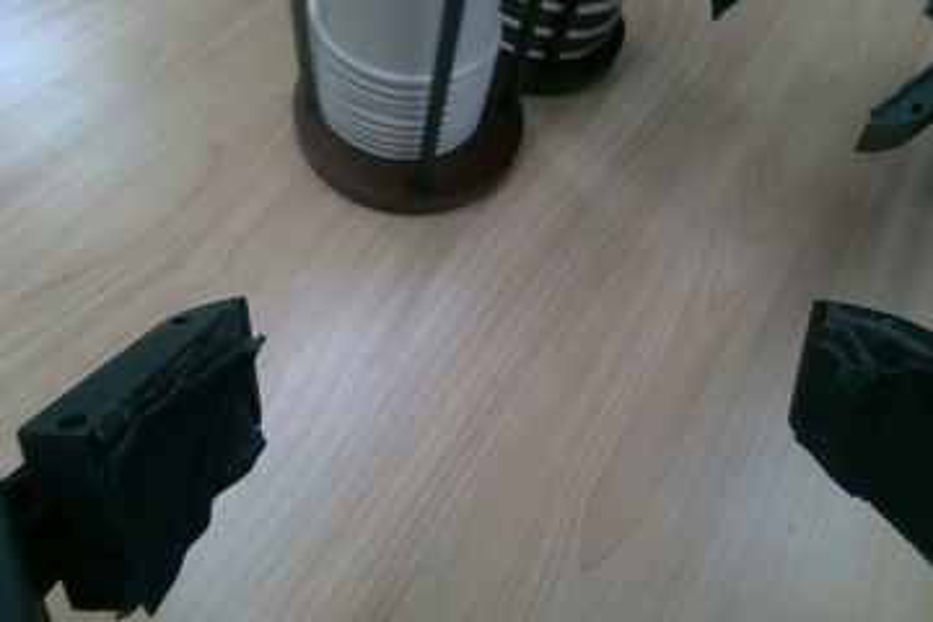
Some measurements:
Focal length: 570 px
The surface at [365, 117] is three centimetres above the table.
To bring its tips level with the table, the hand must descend eleven centimetres.
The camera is twenty-one centimetres above the table.
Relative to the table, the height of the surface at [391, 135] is three centimetres.
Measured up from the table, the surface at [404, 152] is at two centimetres.
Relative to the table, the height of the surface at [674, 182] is zero centimetres.
